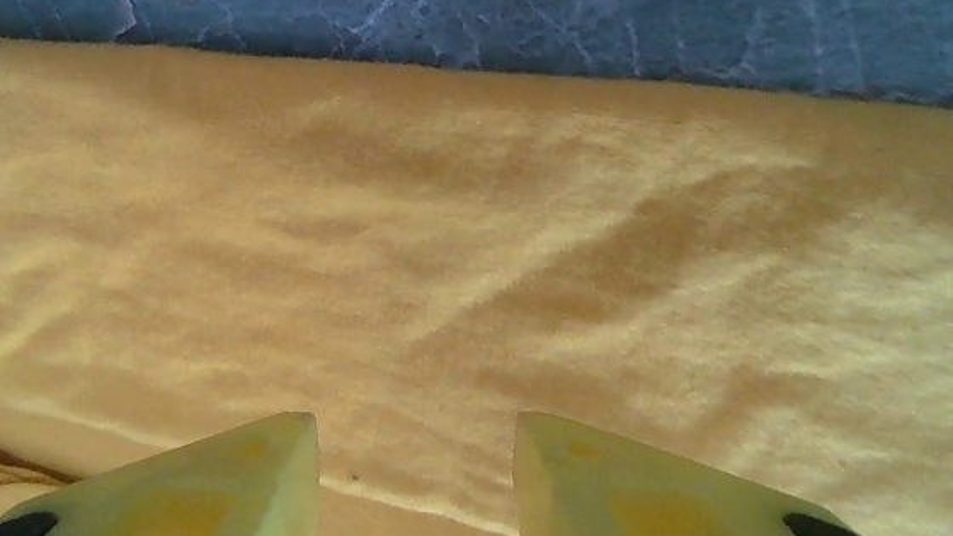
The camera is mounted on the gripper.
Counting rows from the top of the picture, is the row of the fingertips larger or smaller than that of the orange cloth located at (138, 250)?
larger
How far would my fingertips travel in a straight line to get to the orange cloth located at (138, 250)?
about 7.2 centimetres
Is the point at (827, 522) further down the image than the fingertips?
yes
